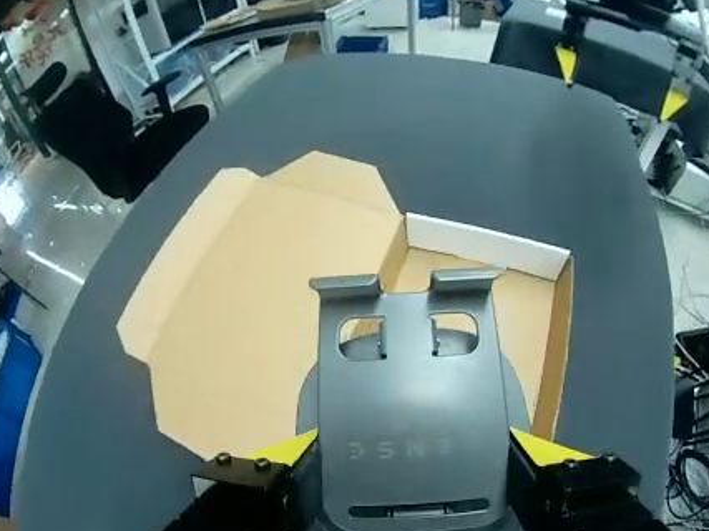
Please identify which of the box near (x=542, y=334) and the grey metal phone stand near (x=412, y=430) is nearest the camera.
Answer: the grey metal phone stand
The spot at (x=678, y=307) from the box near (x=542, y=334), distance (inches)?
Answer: ~49.7 inches
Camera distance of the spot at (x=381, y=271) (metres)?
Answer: ~0.264 metres
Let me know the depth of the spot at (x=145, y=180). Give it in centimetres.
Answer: ~123.5 centimetres
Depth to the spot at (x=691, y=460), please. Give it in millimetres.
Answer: ~533 millimetres
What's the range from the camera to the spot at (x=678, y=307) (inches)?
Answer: ~35.7 inches
